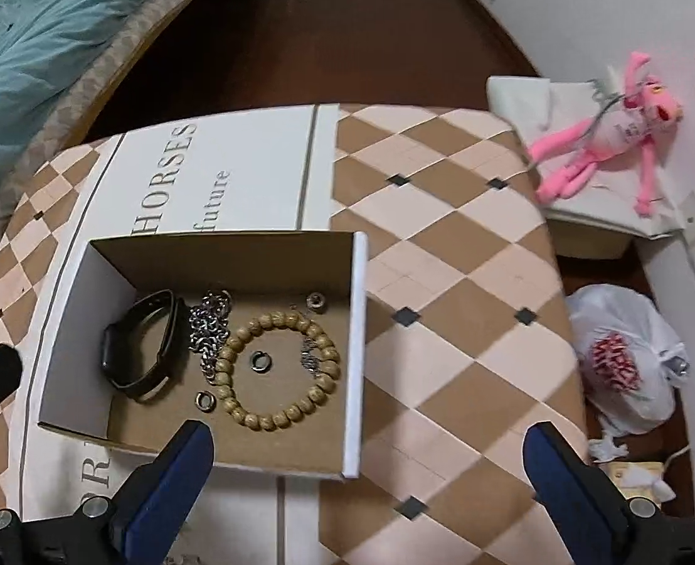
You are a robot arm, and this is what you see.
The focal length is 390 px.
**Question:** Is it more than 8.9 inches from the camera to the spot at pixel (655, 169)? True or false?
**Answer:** True.

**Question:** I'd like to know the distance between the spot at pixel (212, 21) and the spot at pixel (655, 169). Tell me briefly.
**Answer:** They're about 75.0 inches apart.

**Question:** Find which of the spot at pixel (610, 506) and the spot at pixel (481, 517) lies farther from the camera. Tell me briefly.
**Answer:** I'd go with the spot at pixel (481, 517).

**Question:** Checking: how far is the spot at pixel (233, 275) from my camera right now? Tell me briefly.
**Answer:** 9.4 inches or so.

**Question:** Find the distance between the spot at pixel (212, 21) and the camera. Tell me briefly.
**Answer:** Approximately 59.4 inches.

